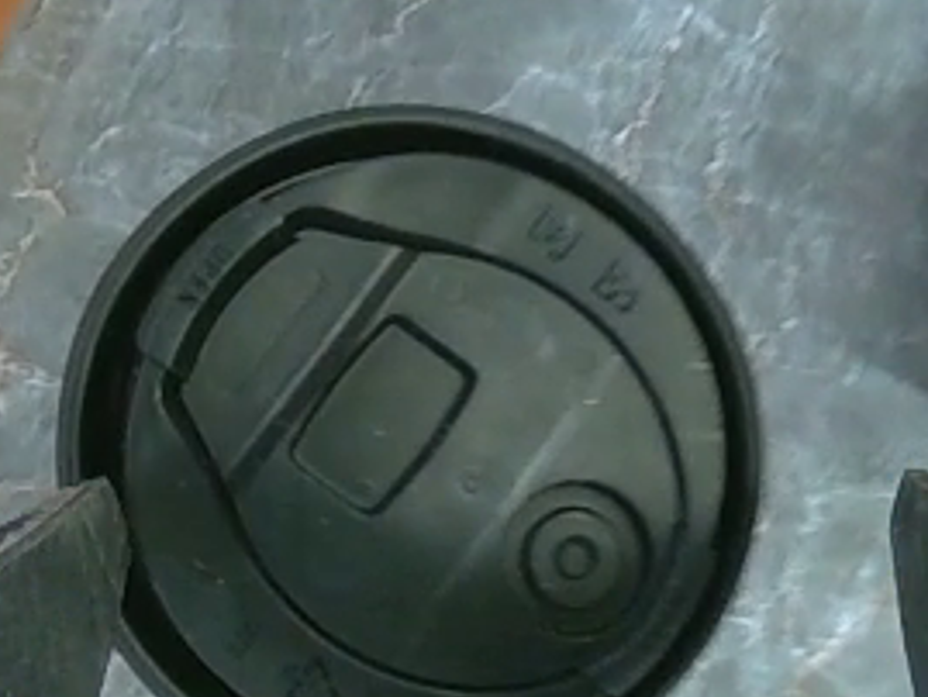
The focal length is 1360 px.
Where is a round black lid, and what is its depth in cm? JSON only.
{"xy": [412, 395], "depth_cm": 16.0}
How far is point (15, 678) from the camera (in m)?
0.118
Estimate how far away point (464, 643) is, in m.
0.159
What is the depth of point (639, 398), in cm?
16.4
